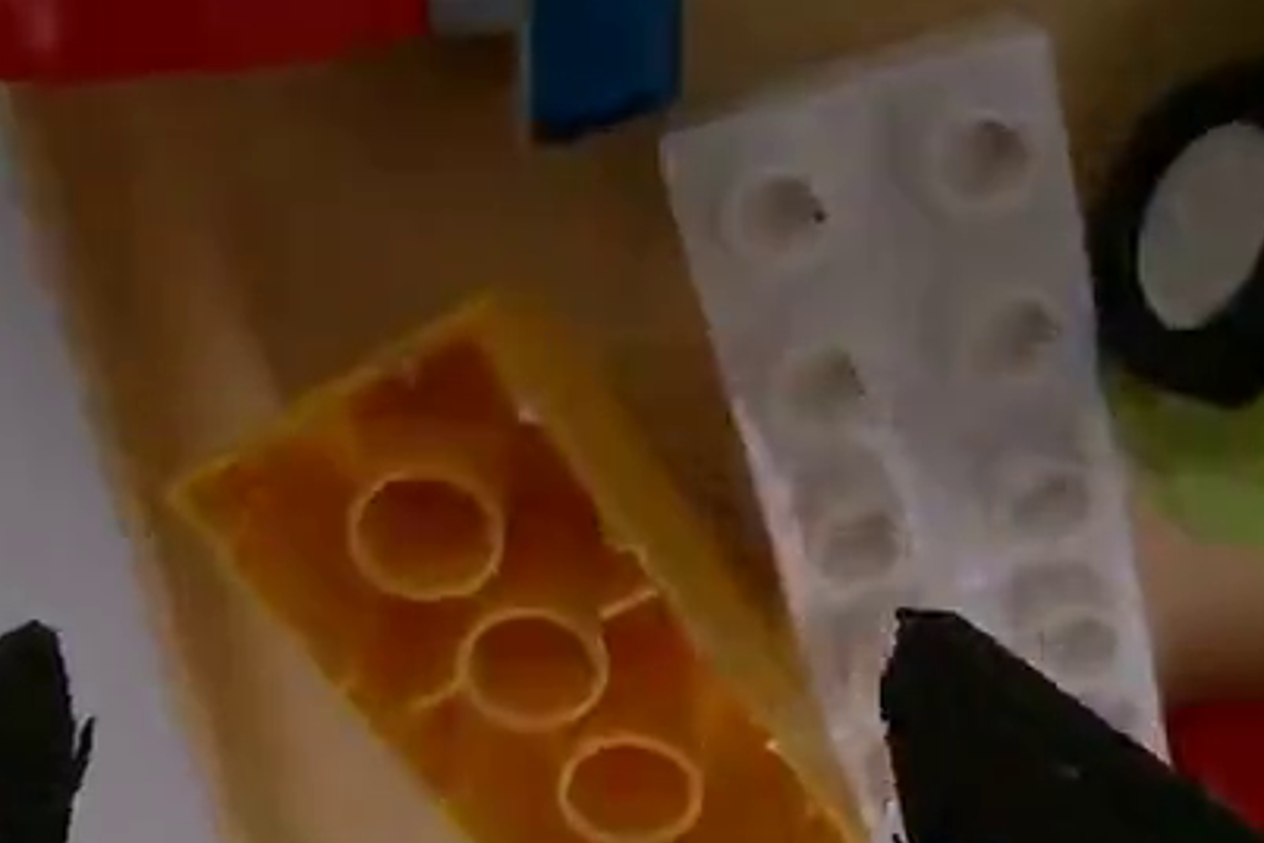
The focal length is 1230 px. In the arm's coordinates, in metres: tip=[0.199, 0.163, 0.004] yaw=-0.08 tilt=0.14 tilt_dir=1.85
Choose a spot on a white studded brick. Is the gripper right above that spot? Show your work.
White studded brick: pixel (925, 341)
Where the gripper would land: (492, 595)
Offset right in the image: about 0.039 m
Offset up in the image: about 0.020 m
Image right, in the arm's axes = (cos(yaw), sin(yaw)) = (cos(-0.08), sin(-0.08)) = (0.997, -0.080)
Image up, in the arm's axes = (-sin(yaw), cos(yaw)) = (0.080, 0.997)
Move = offset right * image right + offset up * image up = 0.039 * (0.997, -0.080) + 0.020 * (0.080, 0.997) = (0.040, 0.017) m
Goal = tip + move = (0.199, 0.163) + (0.040, 0.017) = (0.239, 0.180) m
Length of the move = sqrt(0.040^2 + 0.017^2) = 0.043 m
Lined up (within 0.02 m)? 0.043 >= 0.02, so no
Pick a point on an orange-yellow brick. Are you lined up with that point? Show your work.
Orange-yellow brick: pixel (485, 649)
Where the gripper would land: (492, 595)
Offset right in the image: about 0.000 m
Offset up in the image: about -0.008 m
Image right, in the arm's axes = (cos(yaw), sin(yaw)) = (cos(-0.08), sin(-0.08)) = (0.997, -0.080)
Image up, in the arm's axes = (-sin(yaw), cos(yaw)) = (0.080, 0.997)
Move = offset right * image right + offset up * image up = 0.000 * (0.997, -0.080) + (-0.008) * (0.080, 0.997) = (-0.001, -0.008) m
Goal = tip + move = (0.199, 0.163) + (-0.001, -0.008) = (0.198, 0.155) m
Length of the move = sqrt((-0.001)^2 + (-0.008)^2) = 0.008 m
Lined up (within 0.02 m)? 0.008 < 0.02, so yes
